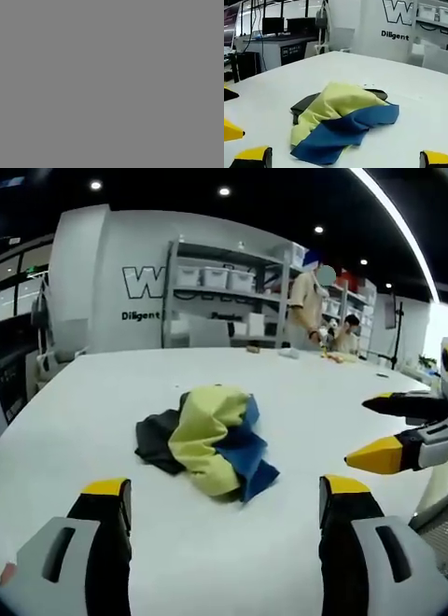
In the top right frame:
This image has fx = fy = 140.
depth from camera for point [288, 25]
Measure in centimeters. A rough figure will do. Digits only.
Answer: 359
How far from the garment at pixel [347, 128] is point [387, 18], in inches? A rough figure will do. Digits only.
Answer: 103
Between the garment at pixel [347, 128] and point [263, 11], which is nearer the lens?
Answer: garment at pixel [347, 128]
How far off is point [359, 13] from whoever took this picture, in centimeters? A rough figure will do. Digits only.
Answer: 231
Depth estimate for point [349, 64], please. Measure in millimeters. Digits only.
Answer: 861
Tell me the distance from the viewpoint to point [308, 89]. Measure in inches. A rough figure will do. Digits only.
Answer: 20
